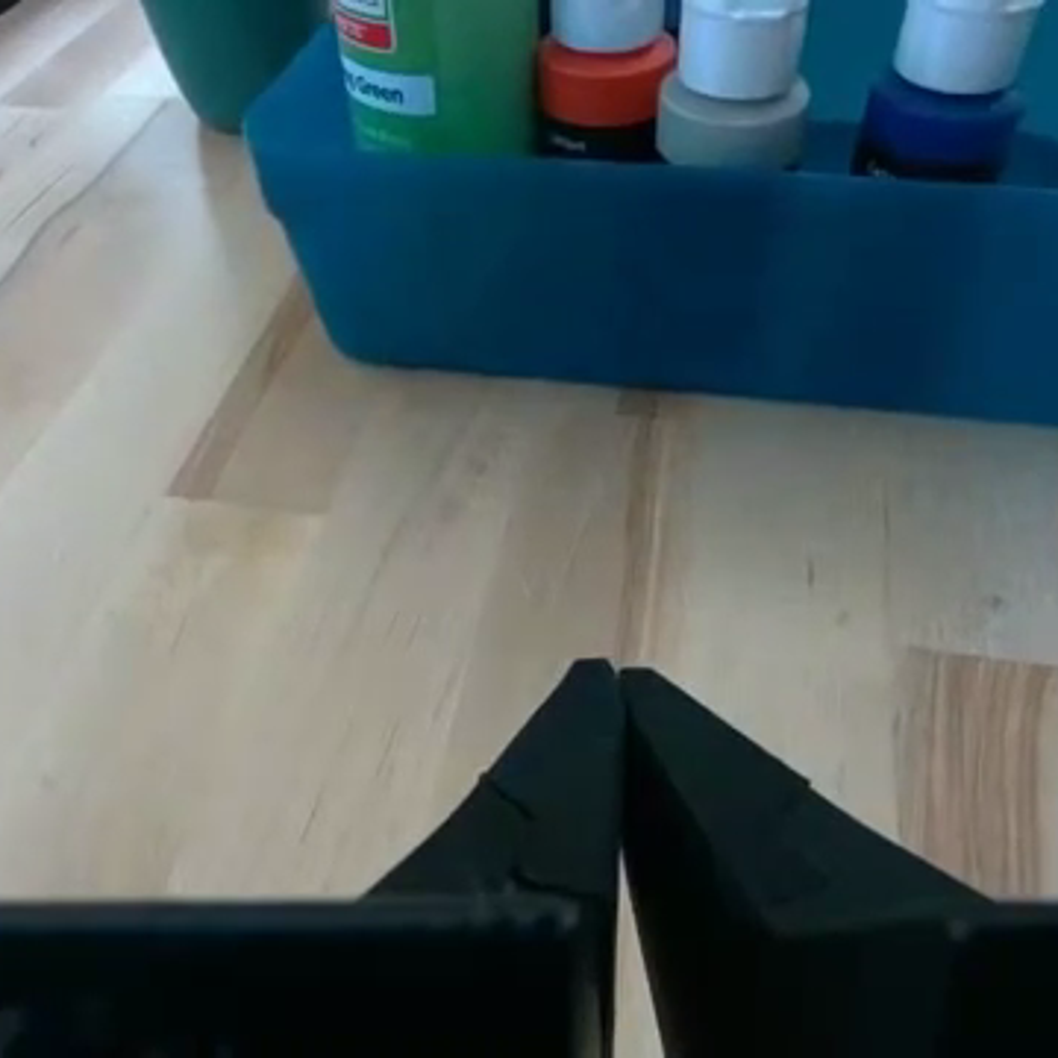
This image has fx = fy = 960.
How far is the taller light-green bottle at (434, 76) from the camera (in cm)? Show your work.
Actual size ≈ 4.5 cm
Edges: (345, 76), (533, 76)
Apparent size = 533 - 345 = 188 px
Distance = focal length · actual size / apparent size = 960 · 4.5 / 188 = 23.0 cm
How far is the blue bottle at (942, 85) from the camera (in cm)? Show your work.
Actual size ≈ 3.0 cm
Edges: (886, 76), (1022, 100)
Apparent size = √((1022 - 886)² + (100 - 76)²) = 138 px
Distance = focal length · actual size / apparent size = 960 · 3.0 / 138 = 20.9 cm
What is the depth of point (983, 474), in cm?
23.9
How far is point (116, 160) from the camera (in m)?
0.364
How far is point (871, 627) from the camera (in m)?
0.209
